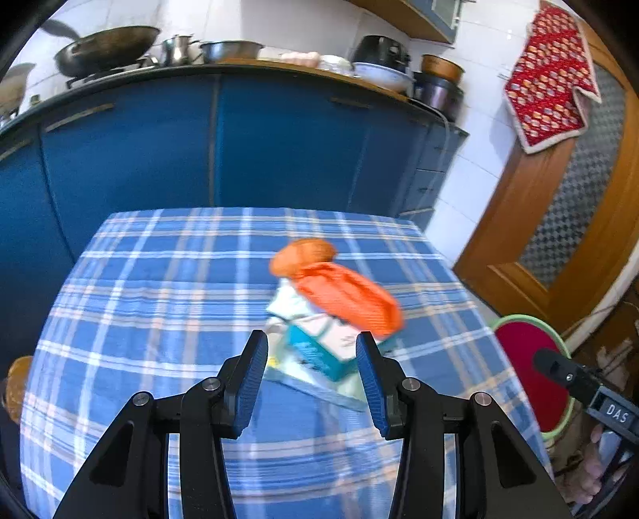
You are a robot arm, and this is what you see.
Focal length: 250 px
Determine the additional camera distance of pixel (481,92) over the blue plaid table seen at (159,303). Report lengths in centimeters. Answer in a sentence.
The depth of pixel (481,92) exceeds that of the blue plaid table seen at (159,303) by 58.1 centimeters.
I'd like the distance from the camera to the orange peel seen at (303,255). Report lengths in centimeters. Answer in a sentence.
Seen from the camera, the orange peel seen at (303,255) lies at a depth of 21.9 centimeters.
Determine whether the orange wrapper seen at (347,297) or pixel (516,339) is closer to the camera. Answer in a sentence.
Of the orange wrapper seen at (347,297) and pixel (516,339), the one in front from the camera's view is the orange wrapper seen at (347,297).
